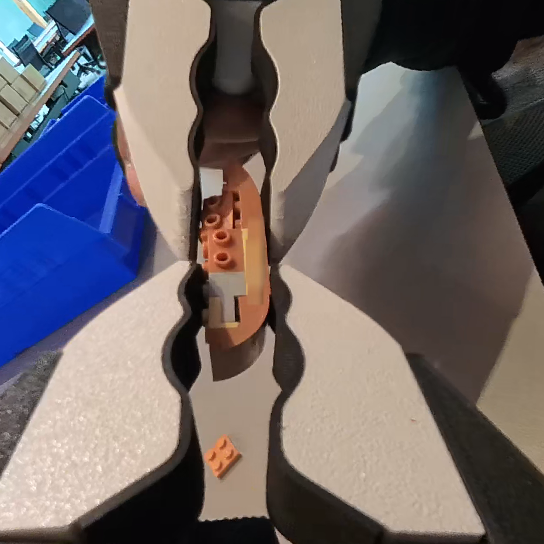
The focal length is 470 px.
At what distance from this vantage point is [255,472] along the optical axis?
21.3 centimetres

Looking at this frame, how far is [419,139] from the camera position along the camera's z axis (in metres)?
0.304

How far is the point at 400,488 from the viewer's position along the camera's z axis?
2.64 inches

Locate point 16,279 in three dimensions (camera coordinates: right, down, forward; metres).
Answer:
(-0.216, 0.007, 0.381)

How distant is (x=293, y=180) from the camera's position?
14.1 cm

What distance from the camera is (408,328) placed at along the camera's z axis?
21.9 centimetres

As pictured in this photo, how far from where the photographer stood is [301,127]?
146 millimetres

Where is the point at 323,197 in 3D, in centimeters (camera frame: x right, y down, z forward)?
(3.3, -4.8, 32.3)

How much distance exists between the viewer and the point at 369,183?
30.5 cm

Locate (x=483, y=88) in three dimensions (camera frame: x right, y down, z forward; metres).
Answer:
(0.347, -0.300, 0.845)

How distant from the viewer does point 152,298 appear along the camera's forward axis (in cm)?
10.6

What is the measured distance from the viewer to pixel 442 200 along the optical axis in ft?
0.849
